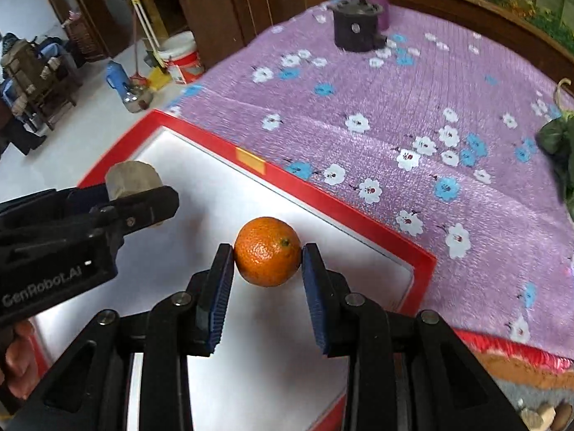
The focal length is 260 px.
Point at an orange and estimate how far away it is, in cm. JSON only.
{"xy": [267, 246], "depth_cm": 10.8}
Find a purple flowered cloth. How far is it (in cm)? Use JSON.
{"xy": [419, 132], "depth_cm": 19.4}
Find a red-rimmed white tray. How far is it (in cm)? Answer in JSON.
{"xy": [267, 393], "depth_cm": 10.9}
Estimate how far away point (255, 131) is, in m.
0.23
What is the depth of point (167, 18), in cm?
151.5
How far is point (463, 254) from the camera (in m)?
0.13
